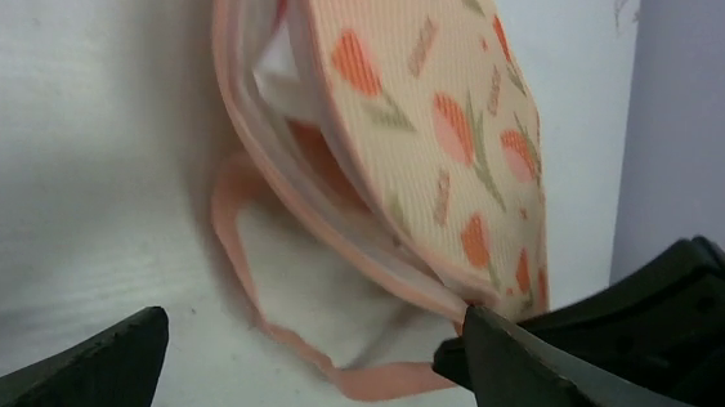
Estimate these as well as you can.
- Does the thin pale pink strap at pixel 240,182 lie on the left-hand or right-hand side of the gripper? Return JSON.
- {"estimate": "left"}
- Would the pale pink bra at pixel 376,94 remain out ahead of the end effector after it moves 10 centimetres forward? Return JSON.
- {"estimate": false}
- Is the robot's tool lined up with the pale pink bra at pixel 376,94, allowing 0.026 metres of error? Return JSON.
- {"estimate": false}
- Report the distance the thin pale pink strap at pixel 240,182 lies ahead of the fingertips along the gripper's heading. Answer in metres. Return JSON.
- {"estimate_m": 0.076}
